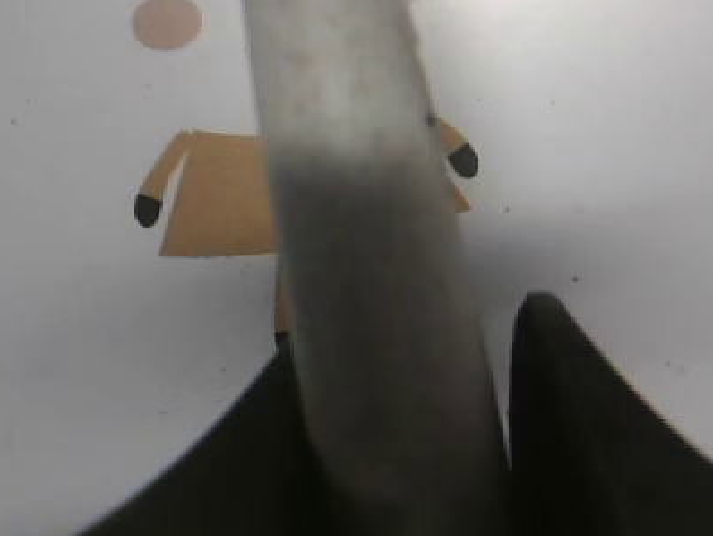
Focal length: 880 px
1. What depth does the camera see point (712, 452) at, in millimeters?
around 169 mm
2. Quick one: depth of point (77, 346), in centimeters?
around 18.6 cm
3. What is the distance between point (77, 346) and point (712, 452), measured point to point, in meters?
around 0.127 m
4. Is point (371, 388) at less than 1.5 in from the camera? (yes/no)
no
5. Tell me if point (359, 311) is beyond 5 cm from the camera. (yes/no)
yes
